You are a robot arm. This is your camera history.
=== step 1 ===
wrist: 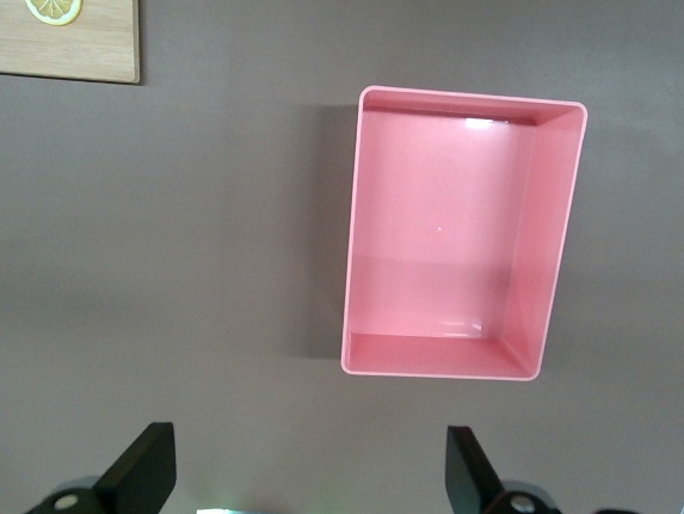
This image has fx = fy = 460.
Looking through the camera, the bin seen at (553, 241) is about 531 millimetres away.
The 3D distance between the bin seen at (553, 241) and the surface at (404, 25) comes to 308 millimetres.
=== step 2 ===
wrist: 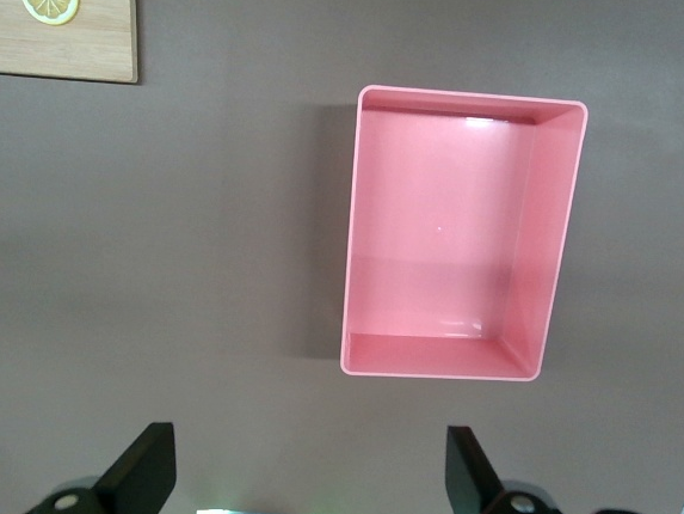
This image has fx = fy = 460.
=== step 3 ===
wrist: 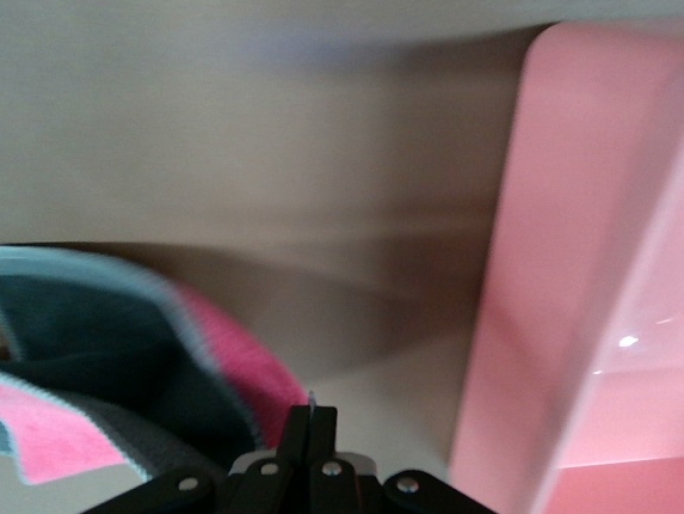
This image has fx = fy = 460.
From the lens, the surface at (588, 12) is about 172 millimetres away.
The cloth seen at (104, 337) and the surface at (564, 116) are 221 millimetres apart.
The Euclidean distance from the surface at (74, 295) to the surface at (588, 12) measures 247 millimetres.
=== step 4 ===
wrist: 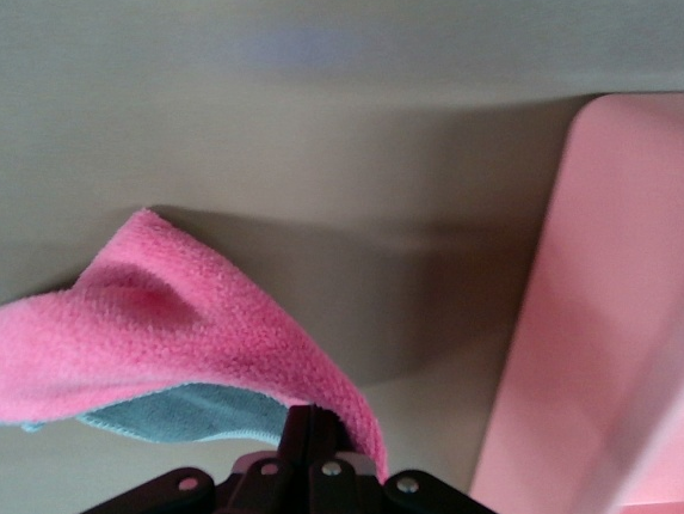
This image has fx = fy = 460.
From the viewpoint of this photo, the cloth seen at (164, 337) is 166 millimetres away.
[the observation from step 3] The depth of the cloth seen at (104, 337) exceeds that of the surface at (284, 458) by 104 millimetres.
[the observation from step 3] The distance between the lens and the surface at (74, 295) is 216 millimetres.
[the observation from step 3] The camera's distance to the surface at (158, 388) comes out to 228 millimetres.
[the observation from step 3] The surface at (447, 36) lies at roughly 173 millimetres from the camera.
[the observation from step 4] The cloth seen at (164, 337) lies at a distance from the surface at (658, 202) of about 165 millimetres.
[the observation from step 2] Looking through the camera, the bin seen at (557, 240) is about 520 millimetres away.
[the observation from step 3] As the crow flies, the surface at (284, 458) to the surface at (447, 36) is 155 millimetres.
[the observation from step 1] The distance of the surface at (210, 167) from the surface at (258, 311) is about 196 millimetres.
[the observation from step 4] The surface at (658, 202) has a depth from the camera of 132 millimetres.
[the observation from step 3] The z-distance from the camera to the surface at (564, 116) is 148 millimetres.
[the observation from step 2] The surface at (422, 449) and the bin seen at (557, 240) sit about 366 millimetres from each other.
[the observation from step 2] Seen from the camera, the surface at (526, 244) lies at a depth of 586 millimetres.
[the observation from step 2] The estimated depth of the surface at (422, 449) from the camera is 681 millimetres.
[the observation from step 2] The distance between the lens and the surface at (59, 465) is 669 millimetres.
